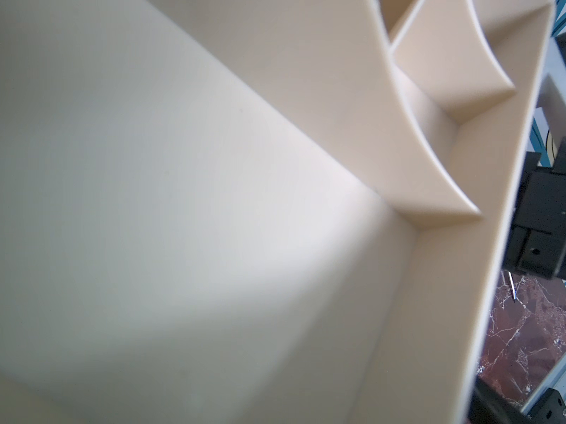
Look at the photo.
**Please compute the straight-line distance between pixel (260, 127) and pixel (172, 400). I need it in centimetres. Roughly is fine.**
8 centimeters

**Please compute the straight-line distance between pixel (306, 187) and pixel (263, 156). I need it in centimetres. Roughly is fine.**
2 centimeters

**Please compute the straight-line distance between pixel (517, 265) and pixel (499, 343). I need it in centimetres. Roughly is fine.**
39 centimeters

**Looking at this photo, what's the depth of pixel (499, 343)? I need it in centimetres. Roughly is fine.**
37 centimeters

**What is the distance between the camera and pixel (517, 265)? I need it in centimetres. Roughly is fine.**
12 centimeters

